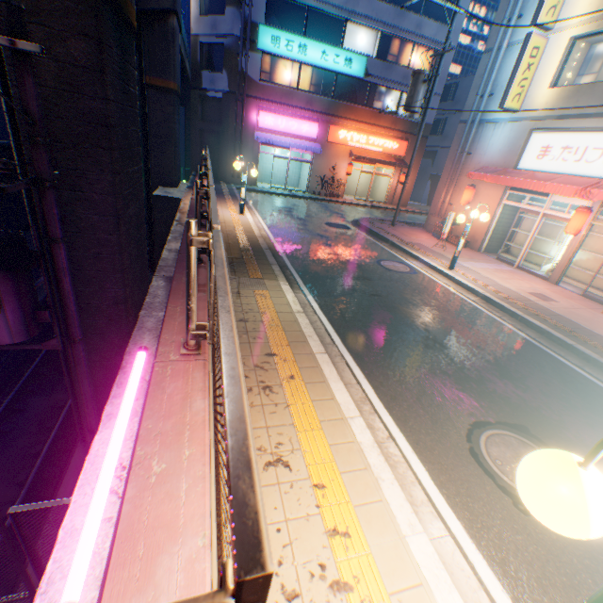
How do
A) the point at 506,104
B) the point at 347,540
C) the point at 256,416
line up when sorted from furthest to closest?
the point at 506,104, the point at 256,416, the point at 347,540

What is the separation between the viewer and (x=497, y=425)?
15.0ft

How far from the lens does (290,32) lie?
19797mm

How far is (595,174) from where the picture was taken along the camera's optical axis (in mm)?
10602

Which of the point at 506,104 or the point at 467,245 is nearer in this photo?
the point at 506,104

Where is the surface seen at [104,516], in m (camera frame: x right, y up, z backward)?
(-1.52, -1.65, -2.32)

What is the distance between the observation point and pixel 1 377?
12.3 m

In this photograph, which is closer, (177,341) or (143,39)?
(177,341)

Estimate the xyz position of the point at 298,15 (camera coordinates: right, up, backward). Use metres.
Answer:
(-0.22, 18.89, -19.92)

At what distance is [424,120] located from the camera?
1517 centimetres

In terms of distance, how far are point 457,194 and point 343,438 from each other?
54.0 feet

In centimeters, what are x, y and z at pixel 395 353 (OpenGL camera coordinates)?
(183, -102, -588)

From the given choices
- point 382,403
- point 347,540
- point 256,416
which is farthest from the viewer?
point 382,403

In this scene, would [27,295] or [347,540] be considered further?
[27,295]

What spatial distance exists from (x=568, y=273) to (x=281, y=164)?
858 inches

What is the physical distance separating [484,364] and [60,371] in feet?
52.8

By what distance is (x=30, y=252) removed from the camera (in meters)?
4.67

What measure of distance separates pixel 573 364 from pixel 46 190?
10.3m

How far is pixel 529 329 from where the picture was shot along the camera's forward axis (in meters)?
7.96

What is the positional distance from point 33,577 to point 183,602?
9.76 metres

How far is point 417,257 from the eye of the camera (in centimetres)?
1221

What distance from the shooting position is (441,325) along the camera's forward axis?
734 centimetres

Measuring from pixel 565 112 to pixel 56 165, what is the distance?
16198 millimetres
